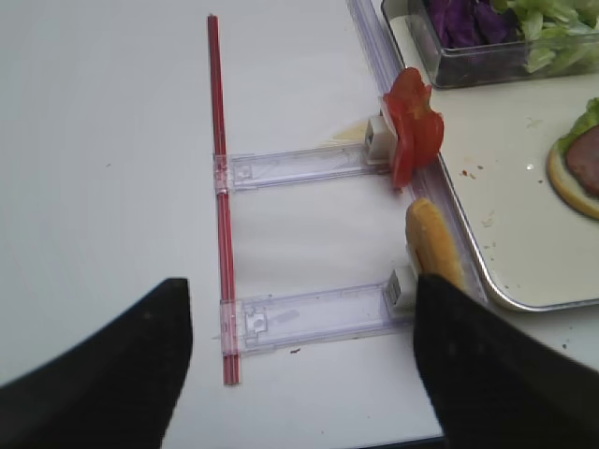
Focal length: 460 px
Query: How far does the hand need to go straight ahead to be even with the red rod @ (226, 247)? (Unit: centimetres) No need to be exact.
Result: ~21 centimetres
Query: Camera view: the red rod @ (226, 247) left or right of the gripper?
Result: Left
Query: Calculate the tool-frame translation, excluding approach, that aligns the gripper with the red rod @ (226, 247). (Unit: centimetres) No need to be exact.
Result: 5 centimetres to the left / 9 centimetres down
